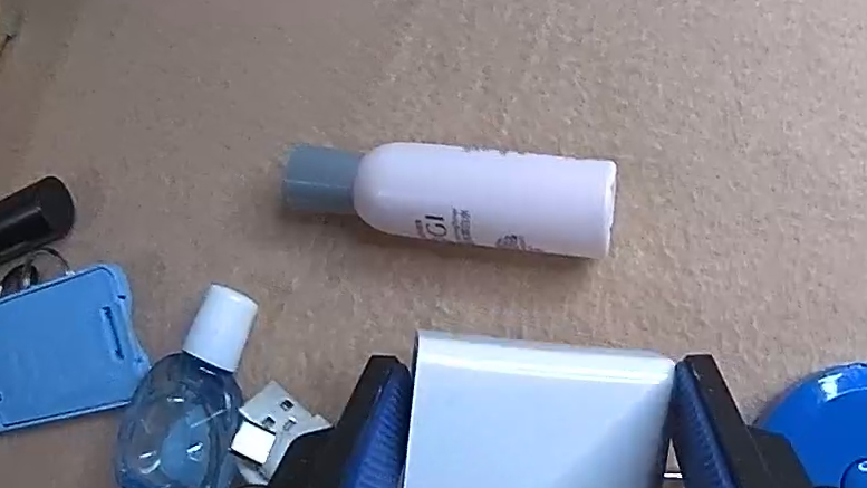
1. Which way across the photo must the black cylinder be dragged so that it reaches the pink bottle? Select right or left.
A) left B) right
B
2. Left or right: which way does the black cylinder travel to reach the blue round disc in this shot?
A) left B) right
B
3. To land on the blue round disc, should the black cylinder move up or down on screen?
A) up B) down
B
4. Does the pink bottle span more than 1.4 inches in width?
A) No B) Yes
A
